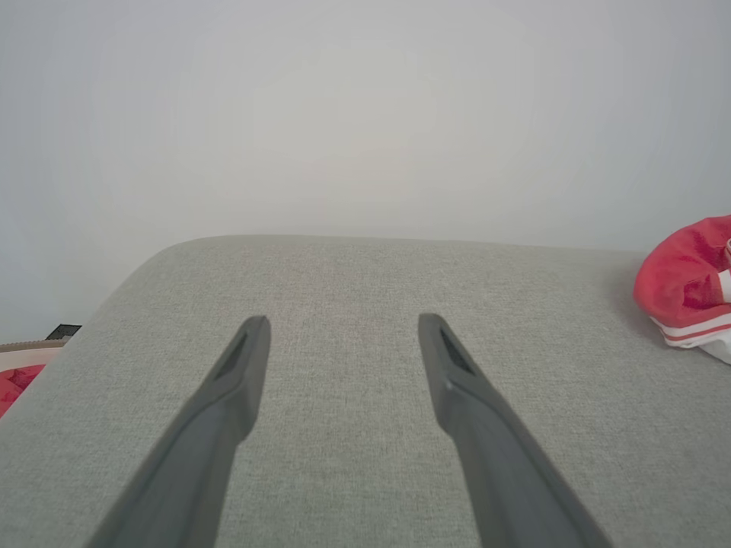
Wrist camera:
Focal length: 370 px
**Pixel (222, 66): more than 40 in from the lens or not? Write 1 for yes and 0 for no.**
0

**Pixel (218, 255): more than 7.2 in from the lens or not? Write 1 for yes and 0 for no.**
1

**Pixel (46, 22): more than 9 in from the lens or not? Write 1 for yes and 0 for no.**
1

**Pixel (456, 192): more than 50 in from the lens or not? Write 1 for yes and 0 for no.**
0

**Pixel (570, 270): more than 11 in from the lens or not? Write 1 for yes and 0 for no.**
1

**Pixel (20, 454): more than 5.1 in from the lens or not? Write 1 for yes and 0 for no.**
1

